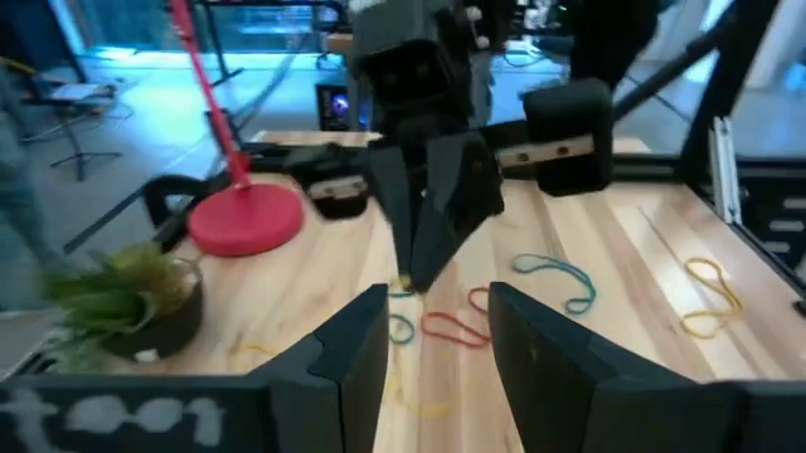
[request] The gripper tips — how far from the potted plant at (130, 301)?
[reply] 31.6 cm
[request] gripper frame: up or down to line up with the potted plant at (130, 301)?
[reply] down
